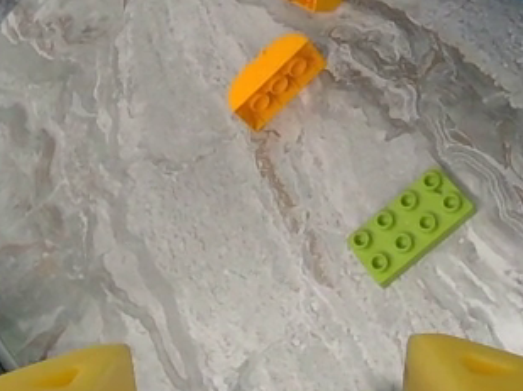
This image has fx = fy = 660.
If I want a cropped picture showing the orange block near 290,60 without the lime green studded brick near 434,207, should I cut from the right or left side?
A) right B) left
A)

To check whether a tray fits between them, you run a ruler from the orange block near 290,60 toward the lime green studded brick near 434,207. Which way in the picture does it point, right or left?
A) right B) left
A)

